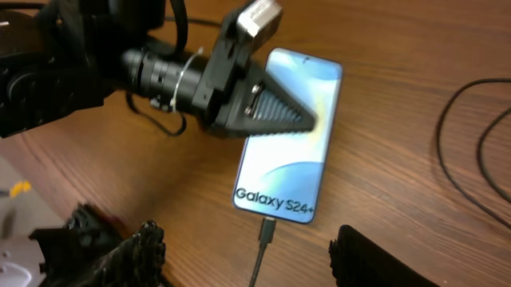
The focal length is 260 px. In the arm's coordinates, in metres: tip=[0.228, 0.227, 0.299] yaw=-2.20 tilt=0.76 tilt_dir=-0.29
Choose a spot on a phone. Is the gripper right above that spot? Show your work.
Phone: pixel (277, 186)
Going straight down, the gripper lands at: (302, 226)
Offset right in the picture ≈ -0.019 m
Offset up in the picture ≈ 0.033 m
Picture right, in the arm's axes = (cos(yaw), sin(yaw)) = (cos(-2.20), sin(-2.20)) = (-0.589, -0.808)
Picture up, in the arm's axes = (-sin(yaw), cos(yaw)) = (0.808, -0.589)
Move = offset right * picture right + offset up * picture up = -0.019 * (-0.589, -0.808) + 0.033 * (0.808, -0.589) = (0.038, -0.004) m
Goal = tip + move = (0.228, 0.227) + (0.038, -0.004) = (0.266, 0.223) m
Length of the move = sqrt(0.038^2 + (-0.004)^2) = 0.038 m
Lined up (within 0.02 m)? 0.038 >= 0.02, so no
